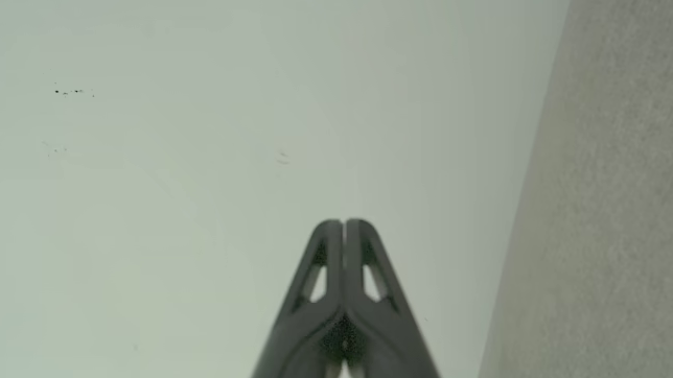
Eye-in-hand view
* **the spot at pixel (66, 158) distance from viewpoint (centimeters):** 64.6
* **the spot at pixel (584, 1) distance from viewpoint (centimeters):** 30.8
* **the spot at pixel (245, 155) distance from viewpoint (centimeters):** 64.4
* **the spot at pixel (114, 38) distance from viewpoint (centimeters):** 56.6
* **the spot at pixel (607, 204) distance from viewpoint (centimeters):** 27.0
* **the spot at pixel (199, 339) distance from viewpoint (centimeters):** 82.9
